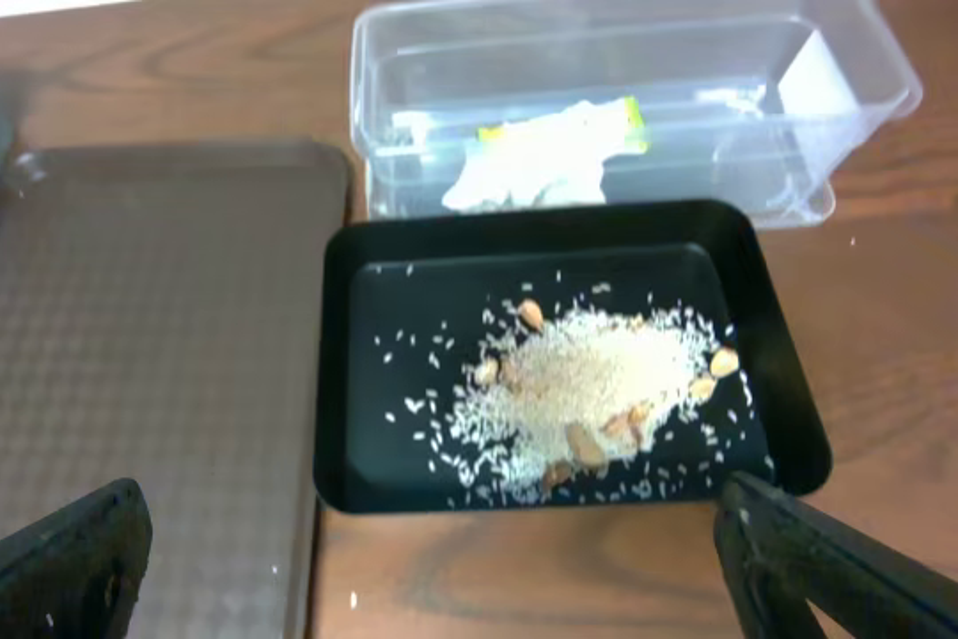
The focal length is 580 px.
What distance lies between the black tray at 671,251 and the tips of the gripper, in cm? Distance is 35.6 centimeters.
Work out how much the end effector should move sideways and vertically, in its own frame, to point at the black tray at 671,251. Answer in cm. You'd move 17.1 centimeters right and 5.2 centimeters down.
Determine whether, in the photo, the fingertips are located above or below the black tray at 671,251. In the photo, the fingertips are below the black tray at 671,251.
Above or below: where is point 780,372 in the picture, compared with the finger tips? Point 780,372 appears above the finger tips in the picture.
